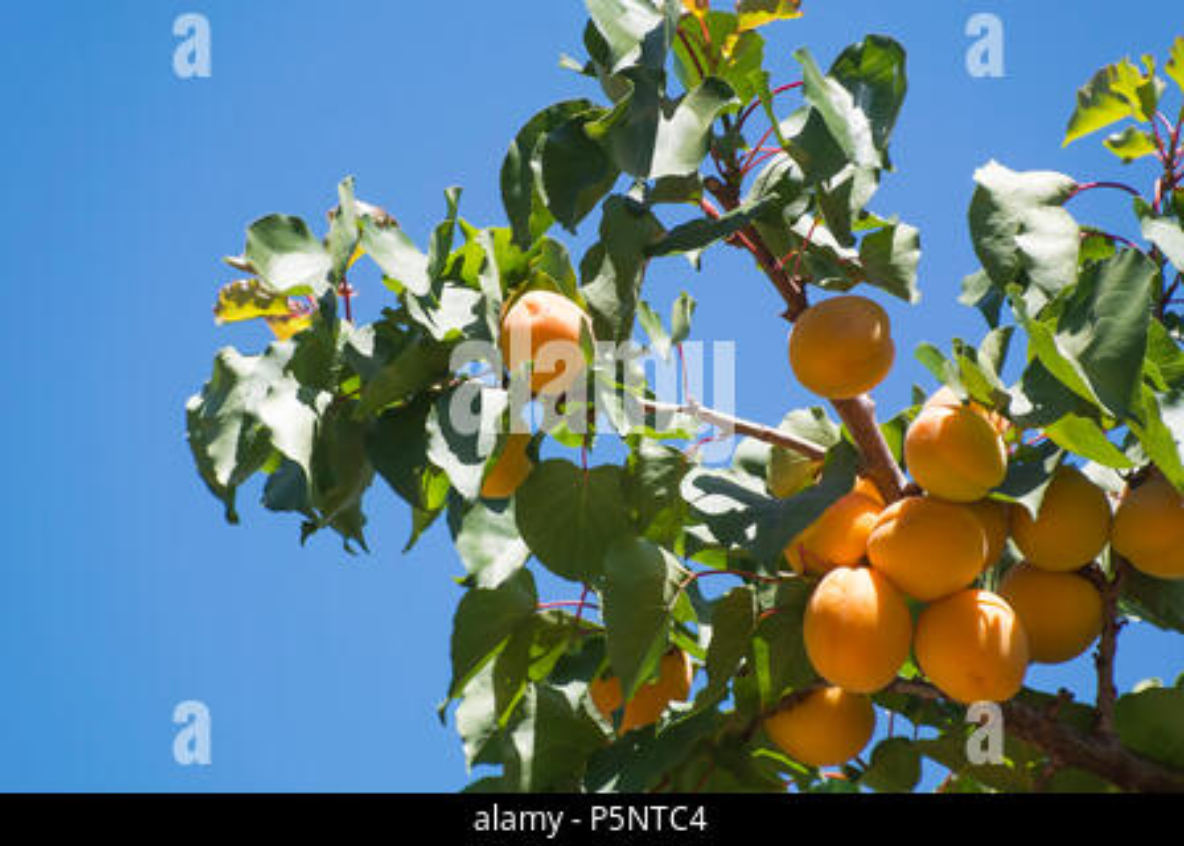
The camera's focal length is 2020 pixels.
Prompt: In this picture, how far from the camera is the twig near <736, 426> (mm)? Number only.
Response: 837

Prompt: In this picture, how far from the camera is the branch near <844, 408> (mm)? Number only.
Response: 803

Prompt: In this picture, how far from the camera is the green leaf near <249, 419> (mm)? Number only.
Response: 794

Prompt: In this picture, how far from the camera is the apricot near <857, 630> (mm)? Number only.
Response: 752

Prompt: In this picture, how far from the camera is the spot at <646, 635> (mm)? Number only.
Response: 772

